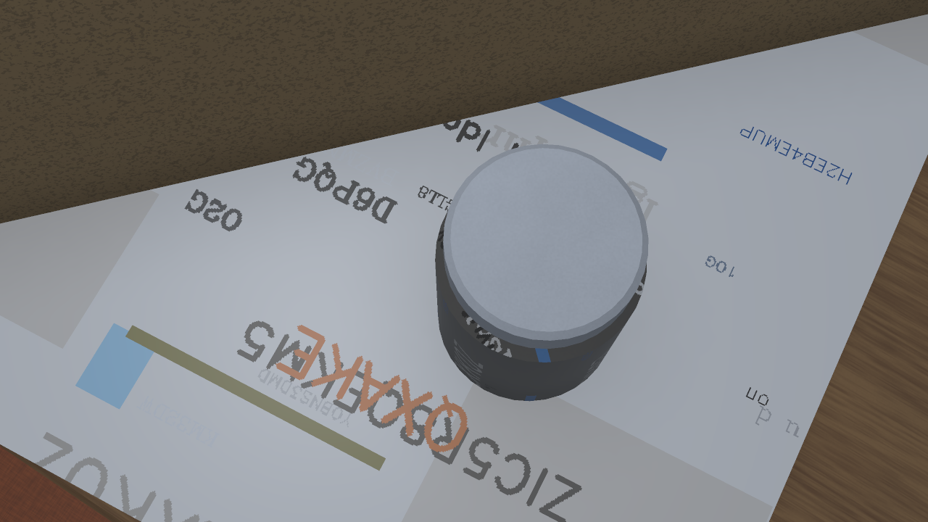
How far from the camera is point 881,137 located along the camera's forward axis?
16.97 inches

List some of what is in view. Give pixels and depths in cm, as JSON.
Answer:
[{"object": "jar", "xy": [538, 270], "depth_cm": 31.7}]

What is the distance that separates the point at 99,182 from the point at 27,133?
0.050 metres

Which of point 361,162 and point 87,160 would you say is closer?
point 87,160

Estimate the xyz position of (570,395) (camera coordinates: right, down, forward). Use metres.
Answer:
(0.037, 0.047, 0.403)

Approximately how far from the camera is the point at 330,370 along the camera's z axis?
15.94 inches

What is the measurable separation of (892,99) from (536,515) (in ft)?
0.672

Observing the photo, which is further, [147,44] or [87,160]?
[87,160]

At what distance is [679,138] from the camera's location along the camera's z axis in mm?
430

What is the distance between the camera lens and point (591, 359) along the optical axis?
0.350 meters

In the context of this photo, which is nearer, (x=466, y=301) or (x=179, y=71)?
(x=466, y=301)

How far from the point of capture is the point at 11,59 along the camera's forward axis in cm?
31.4

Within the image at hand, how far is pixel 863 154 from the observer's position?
1.408ft

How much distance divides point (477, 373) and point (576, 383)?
3.5cm

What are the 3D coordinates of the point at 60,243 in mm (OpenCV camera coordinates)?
(-145, -6, 417)

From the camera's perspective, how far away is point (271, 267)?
1.361 feet

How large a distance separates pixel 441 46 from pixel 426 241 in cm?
7.8

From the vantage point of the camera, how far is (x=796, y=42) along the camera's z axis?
1.443ft
